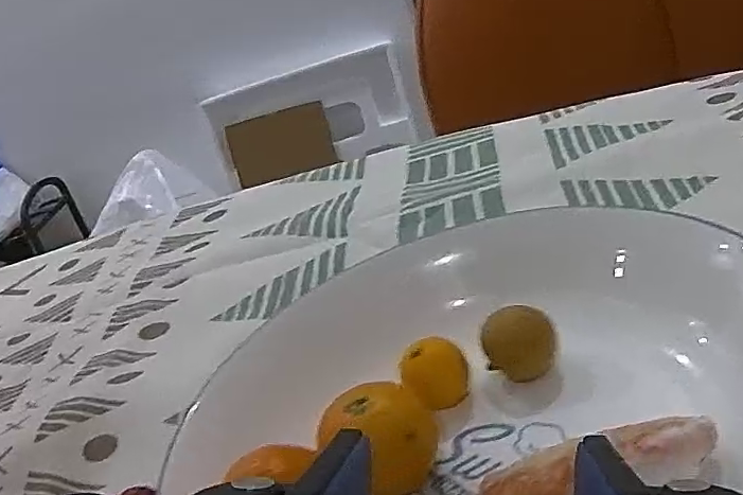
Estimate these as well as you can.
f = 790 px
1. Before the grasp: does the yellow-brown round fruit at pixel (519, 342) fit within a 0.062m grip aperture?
yes
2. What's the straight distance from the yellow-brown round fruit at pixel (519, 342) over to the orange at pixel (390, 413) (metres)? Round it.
I get 0.05m.
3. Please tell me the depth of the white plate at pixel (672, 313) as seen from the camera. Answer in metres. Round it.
Maybe 0.27m.
